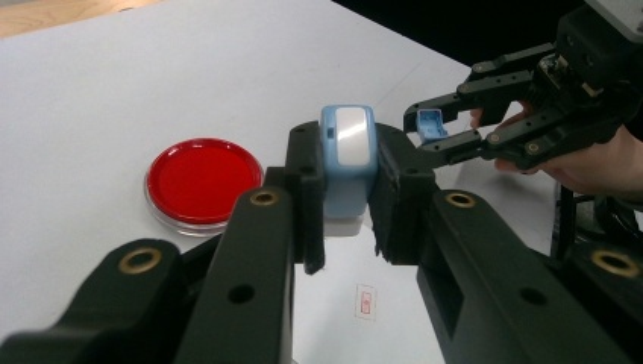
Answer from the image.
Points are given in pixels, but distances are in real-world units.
[INFO] pixel [64, 67] ↔ pixel [604, 58] distance: 390 millimetres
[INFO] greater camera distance (pixel [97, 28], pixel [140, 197]): pixel [97, 28]
[INFO] distance pixel [97, 28] to pixel [345, 317]: 364 millimetres
[INFO] pixel [217, 64] distance from lens: 339 millimetres
[INFO] pixel [310, 267] or pixel [64, 67] farther away: pixel [64, 67]
[INFO] 3D dist pixel [310, 267] to pixel [140, 197]: 175 millimetres
[INFO] depth at pixel [345, 317]: 198 millimetres
[INFO] estimated depth of pixel [604, 58]: 171 millimetres
